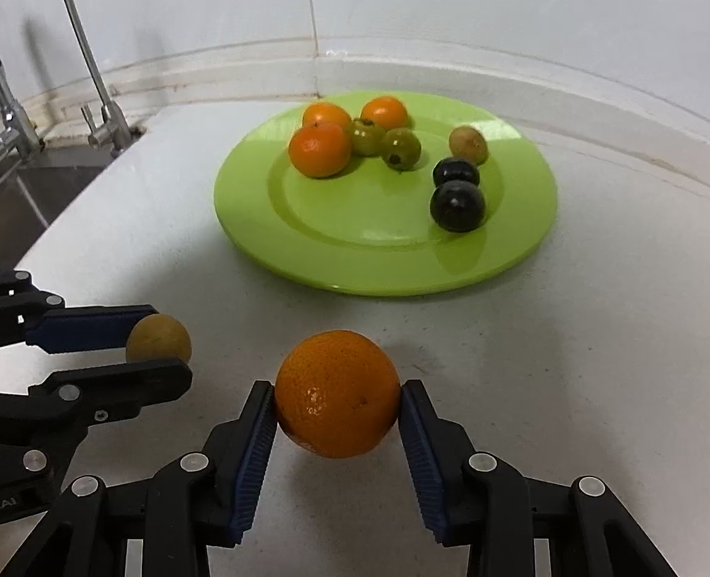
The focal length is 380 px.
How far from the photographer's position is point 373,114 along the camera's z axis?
0.258 metres

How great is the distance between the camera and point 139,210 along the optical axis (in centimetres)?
25.0

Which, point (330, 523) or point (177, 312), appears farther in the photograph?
point (177, 312)

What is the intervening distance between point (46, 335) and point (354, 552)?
140mm

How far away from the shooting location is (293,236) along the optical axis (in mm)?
201

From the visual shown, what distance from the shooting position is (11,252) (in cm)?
43.7

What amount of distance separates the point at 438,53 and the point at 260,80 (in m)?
0.180

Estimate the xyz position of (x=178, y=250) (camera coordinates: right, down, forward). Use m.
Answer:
(-0.110, -0.024, 0.218)

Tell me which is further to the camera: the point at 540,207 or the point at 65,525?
the point at 540,207

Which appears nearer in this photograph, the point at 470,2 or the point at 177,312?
the point at 177,312

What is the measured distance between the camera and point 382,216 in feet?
0.713

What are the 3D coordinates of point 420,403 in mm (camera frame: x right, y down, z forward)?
(19, 32, 103)

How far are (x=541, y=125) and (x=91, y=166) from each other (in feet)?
1.551

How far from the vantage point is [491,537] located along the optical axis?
55 millimetres

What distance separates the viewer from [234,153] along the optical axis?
24.8cm

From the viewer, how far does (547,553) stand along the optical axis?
10.6 centimetres

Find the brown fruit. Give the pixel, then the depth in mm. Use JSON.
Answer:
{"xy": [159, 336], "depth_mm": 127}

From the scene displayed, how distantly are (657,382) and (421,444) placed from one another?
0.480 feet

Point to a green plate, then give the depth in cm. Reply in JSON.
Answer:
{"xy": [392, 266], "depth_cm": 18.1}
